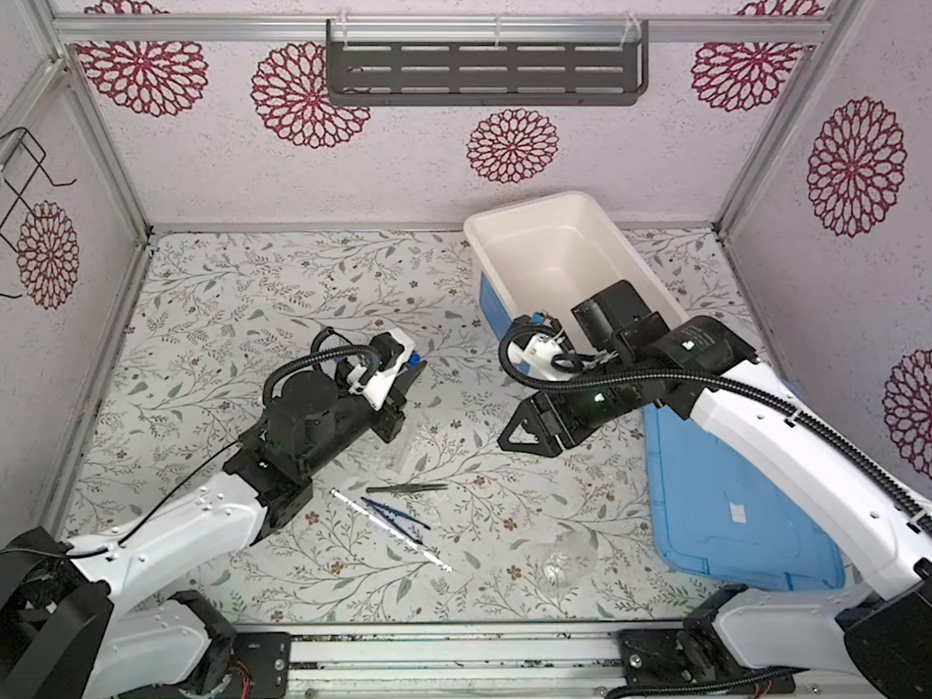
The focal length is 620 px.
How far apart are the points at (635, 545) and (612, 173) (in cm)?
67.4
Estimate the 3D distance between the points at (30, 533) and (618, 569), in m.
0.706
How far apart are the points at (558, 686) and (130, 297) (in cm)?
93.2
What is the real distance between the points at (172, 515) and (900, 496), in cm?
55.9
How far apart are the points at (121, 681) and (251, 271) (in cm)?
73.6
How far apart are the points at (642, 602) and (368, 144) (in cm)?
84.3
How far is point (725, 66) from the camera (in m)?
1.024
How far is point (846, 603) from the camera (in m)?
0.506
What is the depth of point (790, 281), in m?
1.092
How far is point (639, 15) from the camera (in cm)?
93.9
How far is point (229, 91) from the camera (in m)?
1.049
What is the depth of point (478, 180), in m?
1.212
